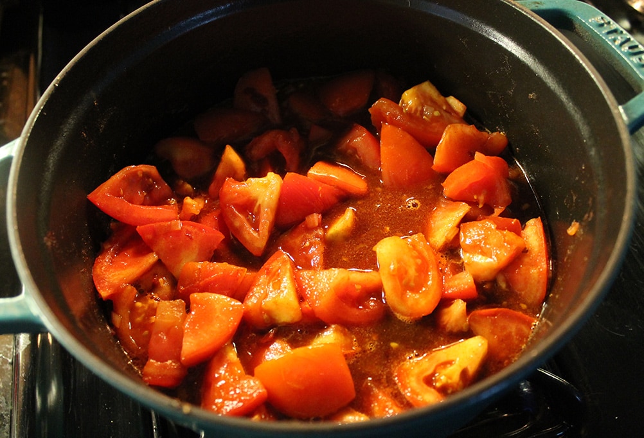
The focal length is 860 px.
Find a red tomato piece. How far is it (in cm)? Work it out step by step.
Location: (308, 381)
Endpoints: (262, 382), (352, 381)
Apparent size = √((352 − 262)² + (382 − 381)²) = 90 px
Actual size ≈ 4.2 cm
Depth = focal length × actual size ÷ apparent size = 860 × 4.2 ÷ 90 = 40.1 cm
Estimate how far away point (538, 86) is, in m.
0.47
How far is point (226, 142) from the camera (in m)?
0.53
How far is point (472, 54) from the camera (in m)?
0.50
